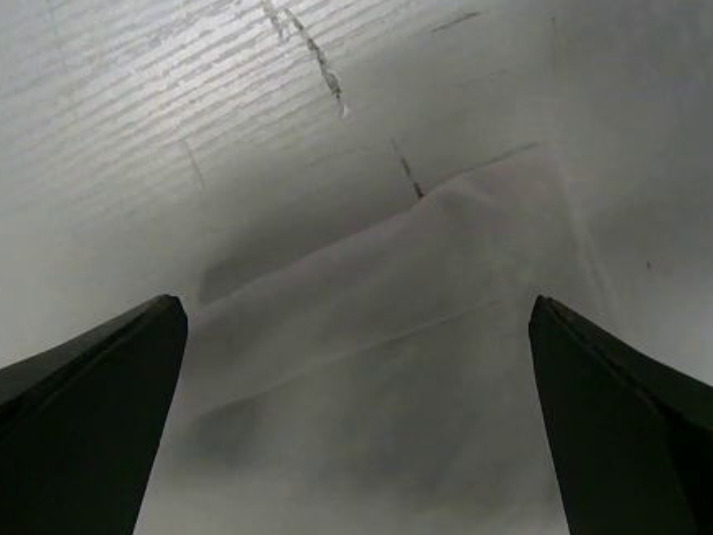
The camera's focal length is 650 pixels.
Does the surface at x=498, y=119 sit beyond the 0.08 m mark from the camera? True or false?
True
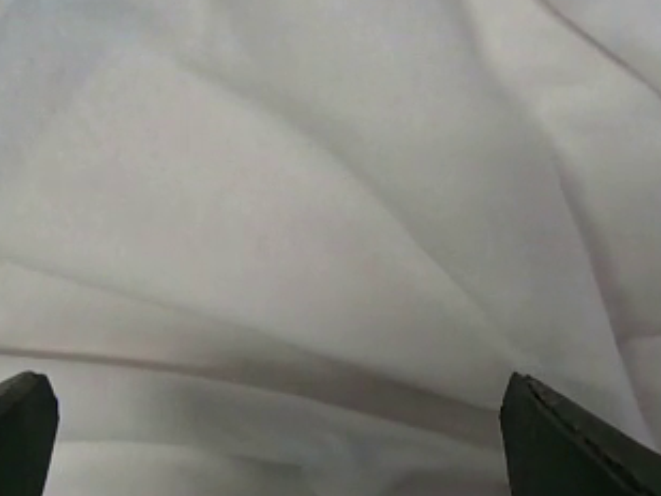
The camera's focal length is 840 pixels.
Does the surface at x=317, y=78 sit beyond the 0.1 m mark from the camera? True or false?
True
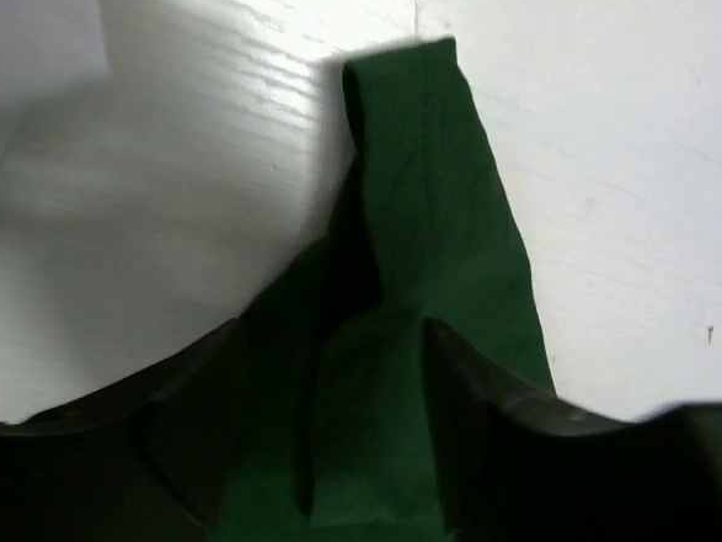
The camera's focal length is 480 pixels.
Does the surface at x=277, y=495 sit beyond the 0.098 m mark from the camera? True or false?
True
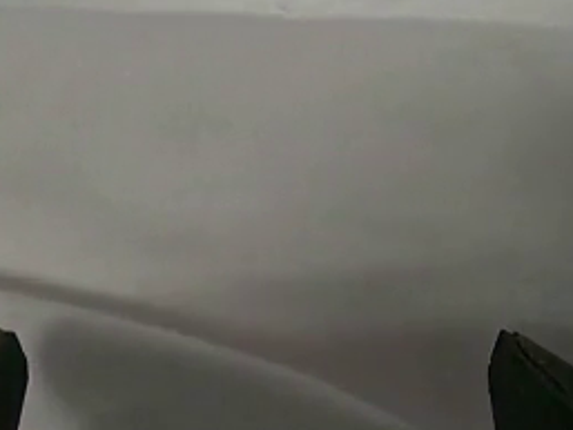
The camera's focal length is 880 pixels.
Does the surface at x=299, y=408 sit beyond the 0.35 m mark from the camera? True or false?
False
